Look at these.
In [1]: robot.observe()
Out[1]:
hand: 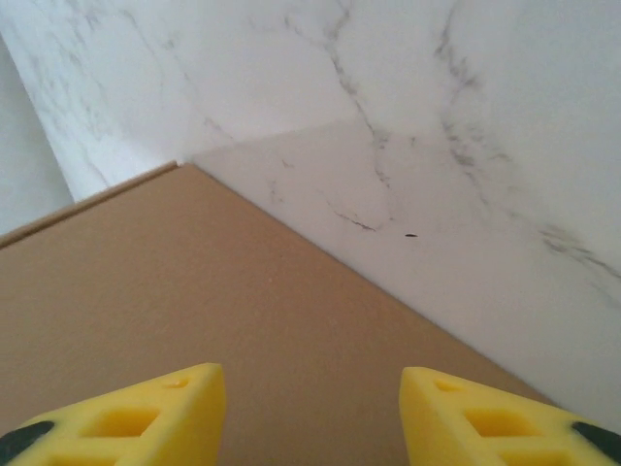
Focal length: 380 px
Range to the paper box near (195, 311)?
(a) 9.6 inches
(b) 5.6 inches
(b)

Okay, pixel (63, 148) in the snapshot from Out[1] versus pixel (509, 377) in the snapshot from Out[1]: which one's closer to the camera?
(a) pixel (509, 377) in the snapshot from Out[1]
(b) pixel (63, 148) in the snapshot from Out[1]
(a)

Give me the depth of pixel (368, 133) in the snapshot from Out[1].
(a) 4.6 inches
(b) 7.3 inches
(a)

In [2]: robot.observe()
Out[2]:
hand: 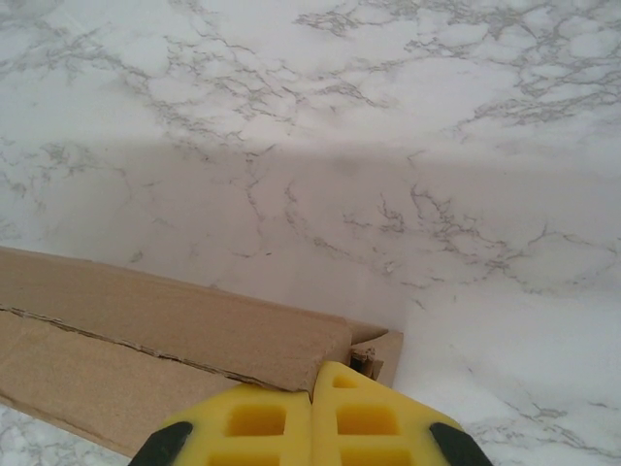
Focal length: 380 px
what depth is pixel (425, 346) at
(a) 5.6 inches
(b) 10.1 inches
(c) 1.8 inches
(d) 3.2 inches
(b)

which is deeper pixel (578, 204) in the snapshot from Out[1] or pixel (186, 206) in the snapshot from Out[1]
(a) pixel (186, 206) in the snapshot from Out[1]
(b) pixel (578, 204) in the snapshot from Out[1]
(a)

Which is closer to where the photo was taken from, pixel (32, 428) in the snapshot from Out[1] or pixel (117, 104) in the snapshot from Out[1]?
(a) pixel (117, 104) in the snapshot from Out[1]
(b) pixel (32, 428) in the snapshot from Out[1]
(b)

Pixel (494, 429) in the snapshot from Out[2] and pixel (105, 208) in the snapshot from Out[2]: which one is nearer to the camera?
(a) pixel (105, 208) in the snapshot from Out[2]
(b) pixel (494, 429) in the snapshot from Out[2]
(b)

